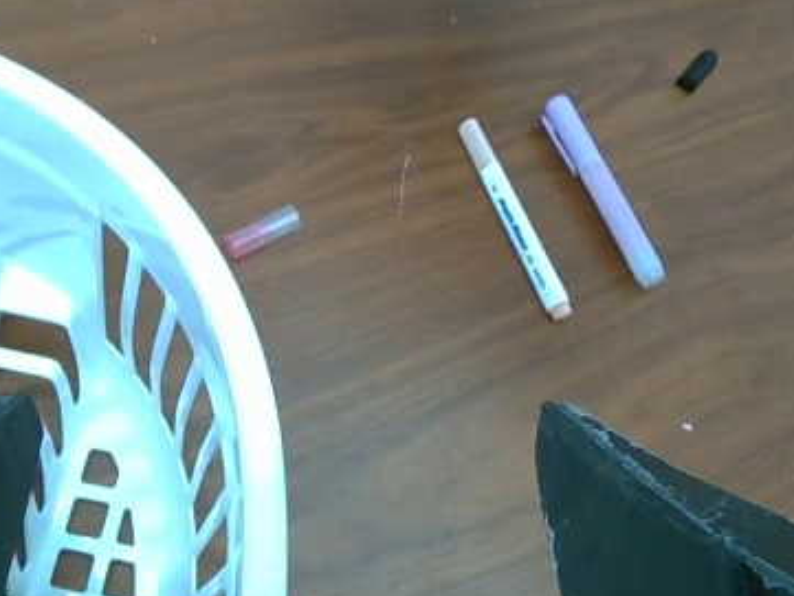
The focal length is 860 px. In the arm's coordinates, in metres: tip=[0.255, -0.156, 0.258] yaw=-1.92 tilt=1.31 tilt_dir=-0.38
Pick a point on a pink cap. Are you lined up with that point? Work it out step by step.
Pink cap: at (265, 229)
Spot straight below the gripper: (255, 518)
Offset right in the picture ≈ 0.006 m
Offset up in the picture ≈ 0.173 m
Picture right, in the arm's axes = (cos(yaw), sin(yaw)) = (cos(-1.92), sin(-1.92)) = (-0.342, -0.940)
Picture up, in the arm's axes = (-sin(yaw), cos(yaw)) = (0.940, -0.342)
Move = offset right × picture right + offset up × picture up = 0.006 × (-0.342, -0.940) + 0.173 × (0.940, -0.342) = (0.161, -0.065) m
New position = tip + move = (0.255, -0.156) + (0.161, -0.065) = (0.416, -0.221) m
Distance to move = √(0.161² + (-0.065)²) = 0.174 m
Lined up (within 0.02 m)? 0.174 ≥ 0.02, so no
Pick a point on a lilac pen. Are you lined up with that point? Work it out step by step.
Lilac pen: at (601, 190)
Spot straight below the gripper: (255, 518)
Offset right in the picture ≈ 0.185 m
Offset up in the picture ≈ 0.207 m
Picture right, in the arm's axes = (cos(yaw), sin(yaw)) = (cos(-1.92), sin(-1.92)) = (-0.342, -0.940)
Picture up, in the arm's axes = (-sin(yaw), cos(yaw)) = (0.940, -0.342)
Move = offset right × picture right + offset up × picture up = 0.185 × (-0.342, -0.940) + 0.207 × (0.940, -0.342) = (0.131, -0.245) m
New position = tip + move = (0.255, -0.156) + (0.131, -0.245) = (0.386, -0.401) m
Distance to move = √(0.131² + (-0.245)²) = 0.278 m
Lined up (within 0.02 m)? 0.278 ≥ 0.02, so no
